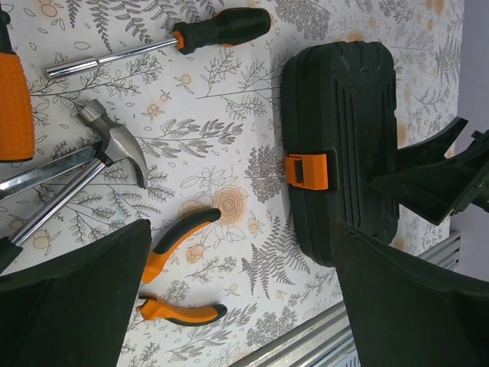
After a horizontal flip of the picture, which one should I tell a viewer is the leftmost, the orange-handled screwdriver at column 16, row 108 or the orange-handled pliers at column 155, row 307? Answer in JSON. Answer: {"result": "the orange-handled pliers"}
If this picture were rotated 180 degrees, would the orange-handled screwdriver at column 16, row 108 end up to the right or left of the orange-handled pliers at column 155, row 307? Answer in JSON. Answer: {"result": "right"}
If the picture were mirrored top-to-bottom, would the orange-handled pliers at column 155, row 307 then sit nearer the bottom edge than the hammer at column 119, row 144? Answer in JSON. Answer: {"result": "no"}
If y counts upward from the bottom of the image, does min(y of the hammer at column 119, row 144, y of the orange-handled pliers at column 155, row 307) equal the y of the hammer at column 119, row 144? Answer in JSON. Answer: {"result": "no"}
